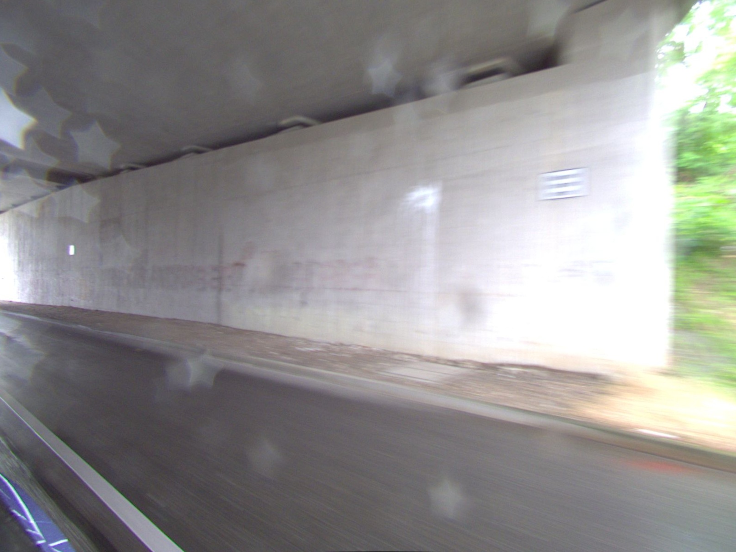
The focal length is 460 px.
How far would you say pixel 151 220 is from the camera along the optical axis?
17102 mm

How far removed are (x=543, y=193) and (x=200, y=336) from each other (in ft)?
29.2

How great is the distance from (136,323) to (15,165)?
12.6m

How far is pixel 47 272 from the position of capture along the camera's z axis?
2659 cm

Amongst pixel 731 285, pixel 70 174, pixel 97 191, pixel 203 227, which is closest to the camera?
pixel 731 285

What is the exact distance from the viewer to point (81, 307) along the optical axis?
22.4m

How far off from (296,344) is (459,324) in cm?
381

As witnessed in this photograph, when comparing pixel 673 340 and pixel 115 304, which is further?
pixel 115 304

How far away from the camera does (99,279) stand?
819 inches

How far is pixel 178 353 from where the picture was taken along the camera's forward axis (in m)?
9.76

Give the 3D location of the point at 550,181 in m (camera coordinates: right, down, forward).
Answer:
(2.83, -1.42, 6.98)

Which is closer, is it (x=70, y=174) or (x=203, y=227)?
(x=203, y=227)

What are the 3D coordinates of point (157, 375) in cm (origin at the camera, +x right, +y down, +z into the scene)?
(-751, 346, 1671)

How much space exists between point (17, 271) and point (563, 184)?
1422 inches

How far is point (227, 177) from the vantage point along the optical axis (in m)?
13.5

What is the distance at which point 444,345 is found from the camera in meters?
8.21

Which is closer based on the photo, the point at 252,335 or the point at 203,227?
the point at 252,335

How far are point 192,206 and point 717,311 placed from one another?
1398 cm

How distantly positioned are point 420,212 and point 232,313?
6892mm

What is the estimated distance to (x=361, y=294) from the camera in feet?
31.7

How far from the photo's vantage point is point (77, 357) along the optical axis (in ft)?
31.3

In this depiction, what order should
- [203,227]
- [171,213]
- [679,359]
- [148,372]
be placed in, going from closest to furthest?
[679,359] → [203,227] → [171,213] → [148,372]

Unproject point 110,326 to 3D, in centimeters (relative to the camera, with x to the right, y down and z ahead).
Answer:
(-808, 155, 1474)
